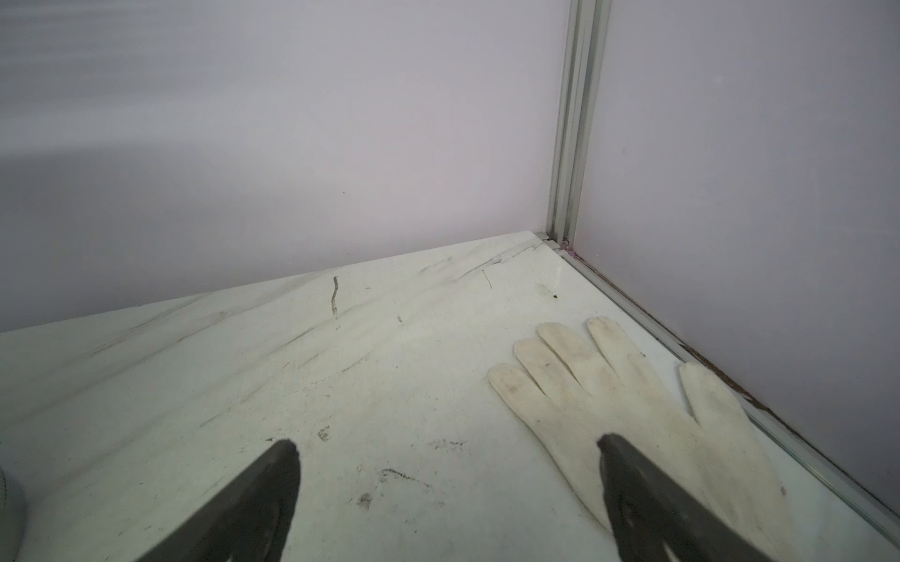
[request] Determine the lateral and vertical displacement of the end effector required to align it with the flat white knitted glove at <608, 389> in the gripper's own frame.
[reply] 12.3 centimetres right and 9.1 centimetres down
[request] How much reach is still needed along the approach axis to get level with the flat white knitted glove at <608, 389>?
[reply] 10.9 centimetres
